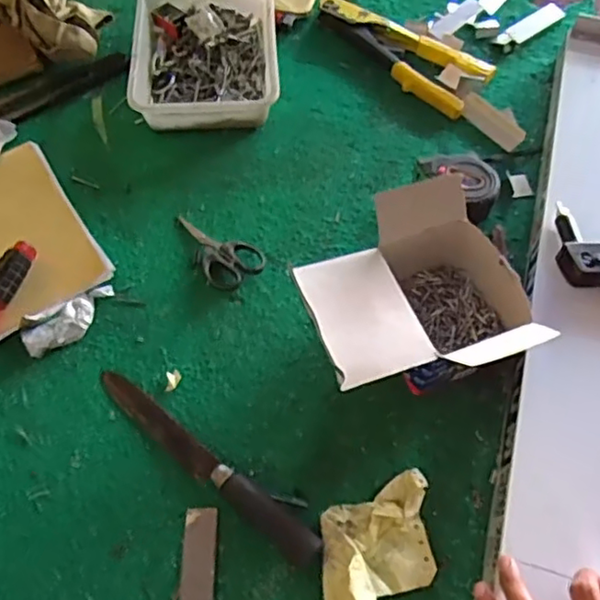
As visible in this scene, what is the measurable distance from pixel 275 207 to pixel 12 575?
42.6 centimetres

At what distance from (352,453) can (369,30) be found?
0.55 metres

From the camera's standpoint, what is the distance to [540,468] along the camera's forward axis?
1.727 ft

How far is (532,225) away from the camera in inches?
27.50

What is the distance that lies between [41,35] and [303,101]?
1.061 ft

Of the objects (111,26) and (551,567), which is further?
(111,26)

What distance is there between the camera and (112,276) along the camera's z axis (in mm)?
638

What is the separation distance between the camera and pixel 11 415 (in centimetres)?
57.4

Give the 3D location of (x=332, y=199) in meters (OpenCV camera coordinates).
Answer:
(0.036, -0.114, 0.705)

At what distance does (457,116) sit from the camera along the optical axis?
761 millimetres

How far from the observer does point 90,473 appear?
0.55 metres

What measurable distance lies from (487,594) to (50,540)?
0.35 metres

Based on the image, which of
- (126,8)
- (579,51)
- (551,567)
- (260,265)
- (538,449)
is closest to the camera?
(551,567)

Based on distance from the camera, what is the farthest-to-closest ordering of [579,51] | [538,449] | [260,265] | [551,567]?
1. [579,51]
2. [260,265]
3. [538,449]
4. [551,567]

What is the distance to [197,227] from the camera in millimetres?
669

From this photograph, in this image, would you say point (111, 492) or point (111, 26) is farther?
point (111, 26)

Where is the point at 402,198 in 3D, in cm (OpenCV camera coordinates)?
(9.0, -9.0, 54.6)

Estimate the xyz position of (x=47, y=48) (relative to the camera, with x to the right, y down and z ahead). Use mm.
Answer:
(-307, -306, 755)

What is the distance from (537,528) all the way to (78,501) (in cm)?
38.1

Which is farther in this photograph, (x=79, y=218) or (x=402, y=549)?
(x=79, y=218)

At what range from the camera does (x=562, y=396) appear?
0.56 m

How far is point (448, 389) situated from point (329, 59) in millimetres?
457

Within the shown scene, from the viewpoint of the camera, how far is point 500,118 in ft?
2.47
